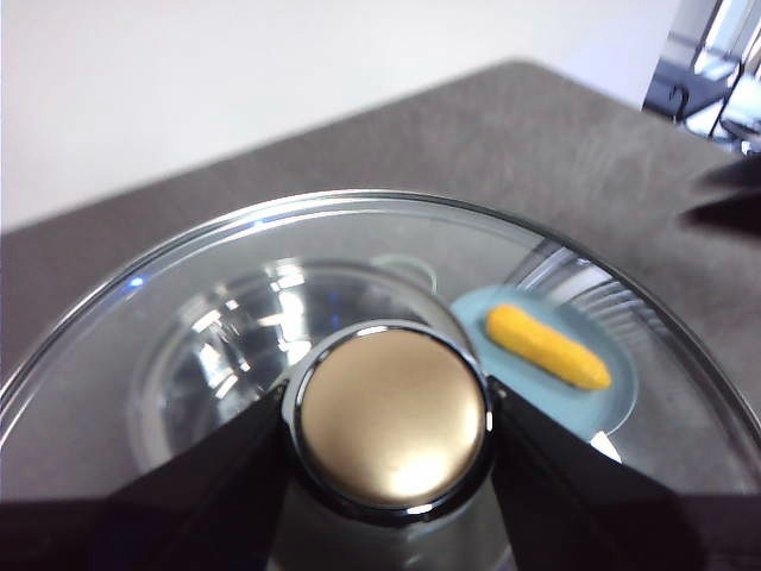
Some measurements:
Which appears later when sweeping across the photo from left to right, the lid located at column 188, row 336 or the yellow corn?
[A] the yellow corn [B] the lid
[A] the yellow corn
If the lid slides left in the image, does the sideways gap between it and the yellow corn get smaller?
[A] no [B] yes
[A] no
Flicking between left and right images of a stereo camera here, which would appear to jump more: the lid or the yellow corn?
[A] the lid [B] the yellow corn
[A] the lid
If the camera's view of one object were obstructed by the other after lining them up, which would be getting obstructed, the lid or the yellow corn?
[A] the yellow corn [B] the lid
[A] the yellow corn
